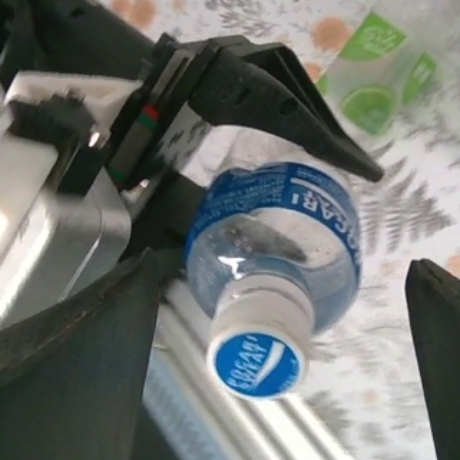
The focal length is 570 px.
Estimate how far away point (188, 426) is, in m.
0.52
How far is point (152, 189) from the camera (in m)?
0.24
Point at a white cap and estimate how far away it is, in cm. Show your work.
Pixel: (262, 326)
Opposite edges: (252, 397), (269, 275)
Size in pixels = sqrt((269 - 252)^2 + (397 - 275)^2) = 123 px
Real size ≈ 3.7 cm
Distance from the camera = focal length * real size / size in pixels = 570 * 3.7 / 123 = 17.1 cm
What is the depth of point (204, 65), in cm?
17.6
